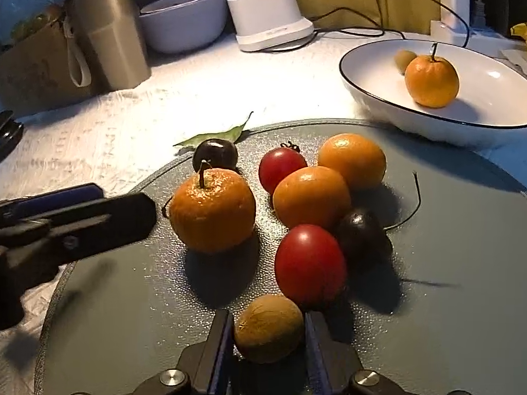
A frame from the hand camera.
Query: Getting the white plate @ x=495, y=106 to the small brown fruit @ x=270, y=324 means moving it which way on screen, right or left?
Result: Left.
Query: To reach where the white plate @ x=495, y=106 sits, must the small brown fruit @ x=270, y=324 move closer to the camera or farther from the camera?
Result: Farther.
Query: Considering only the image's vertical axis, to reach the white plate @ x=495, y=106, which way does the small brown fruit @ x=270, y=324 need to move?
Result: Up.
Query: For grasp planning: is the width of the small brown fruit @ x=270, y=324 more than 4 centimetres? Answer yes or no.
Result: No.
